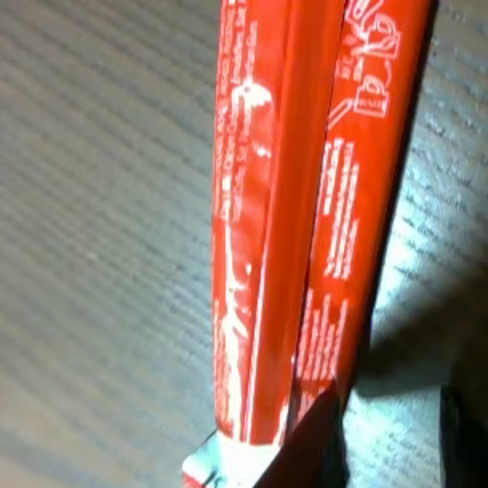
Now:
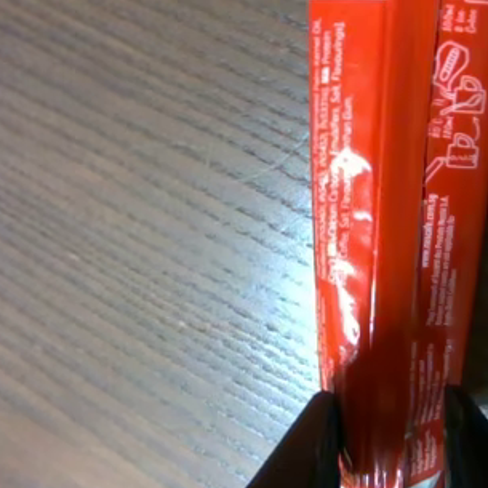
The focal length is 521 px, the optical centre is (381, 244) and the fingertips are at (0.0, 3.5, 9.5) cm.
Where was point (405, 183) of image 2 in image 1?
[308, 120]
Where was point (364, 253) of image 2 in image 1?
[261, 190]
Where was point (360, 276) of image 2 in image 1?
[256, 213]
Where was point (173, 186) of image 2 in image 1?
[90, 109]
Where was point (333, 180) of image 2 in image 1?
[233, 110]
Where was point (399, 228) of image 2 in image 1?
[298, 166]
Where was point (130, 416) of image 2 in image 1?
[36, 348]
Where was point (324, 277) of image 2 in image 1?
[216, 212]
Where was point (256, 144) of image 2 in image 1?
[176, 72]
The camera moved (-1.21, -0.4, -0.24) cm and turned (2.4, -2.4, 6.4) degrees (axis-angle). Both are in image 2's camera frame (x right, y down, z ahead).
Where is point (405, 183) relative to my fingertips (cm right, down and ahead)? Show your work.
Same point in image 1: (308, 120)
Lens distortion: small
Corrected for the turn = (308, 120) rotated by (-2.4, 2.4, -6.4) degrees = (319, 151)
Parallax in x = 319 − 405 = -86 px
Pixels from centre = 319 − 381 = -62 px
Depth = (focal length × move right − pixels from centre × move ahead) ÷ parallax = (521 × (-1.21) − (-62) × (-0.24)) ÷ (-86) = (-630.41 − 14.88) ÷ (-86) = -645.29 ÷ (-86) = 7.5 cm
Right of the camera = (x − centre x) × depth ÷ focal length = (405 − 381) × 7.5 ÷ 521 = 0.3 cm
Down from the camera = (y − centre y) × depth ÷ focal length = (183 − 244) × 7.5 ÷ 521 = -0.9 cm
Offset = (right, down, depth) − fingertips = (0.3, -0.9, 7.5) − (0.0, 3.5, 9.5) = (0.3, -4.4, -2.0) cm
Between the fingers? no
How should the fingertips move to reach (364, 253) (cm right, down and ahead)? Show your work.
Same point in image 1: (261, 190)
Lens distortion: small
Corrected for the turn = (261, 190) rotated by (-2.4, 2.4, -6.4) degrees = (280, 225)
Parallax in x = 280 − 364 = -84 px
Pixels from centre = 280 − 381 = -101 px
Depth = (focal length × move right − pixels from centre × move ahead) ÷ parallax = (521 × (-1.21) − (-101) × (-0.24)) ÷ (-84) = (-630.41 − 24.24) ÷ (-84) = -654.65 ÷ (-84) = 7.8 cm
Right of the camera = (x − centre x) × depth ÷ focal length = (364 − 381) × 7.8 ÷ 521 = -0.3 cm
Down from the camera = (y − centre y) × depth ÷ focal length = (253 − 244) × 7.8 ÷ 521 = 0.1 cm
Offset = (right, down, depth) − fingertips = (-0.3, 0.1, 7.8) − (0.0, 3.5, 9.5) = (-0.3, -3.4, -1.7) cm
Between the fingers? no
